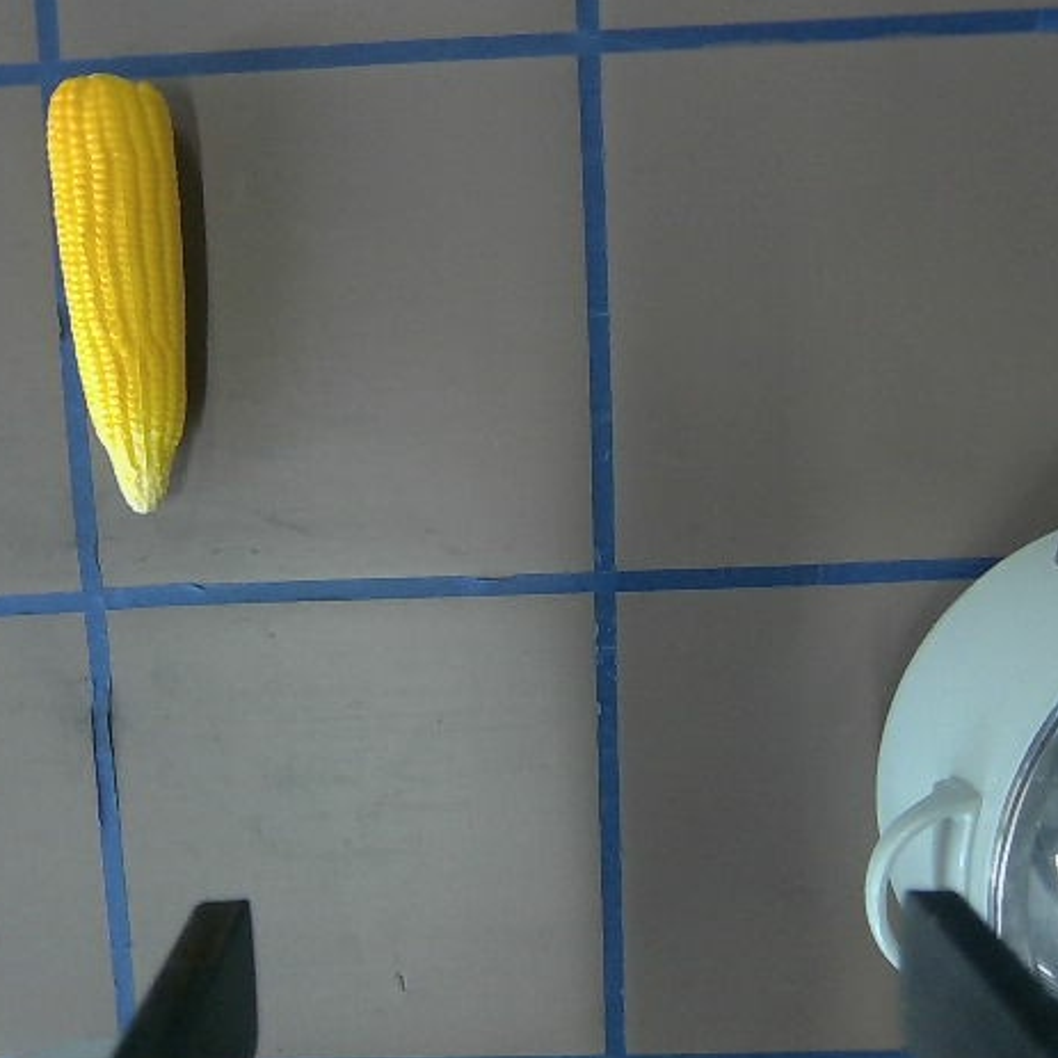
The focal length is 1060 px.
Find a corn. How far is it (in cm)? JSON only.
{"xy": [110, 142], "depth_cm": 43.1}
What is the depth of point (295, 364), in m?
0.482
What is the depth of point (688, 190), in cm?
46.5
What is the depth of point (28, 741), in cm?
50.7
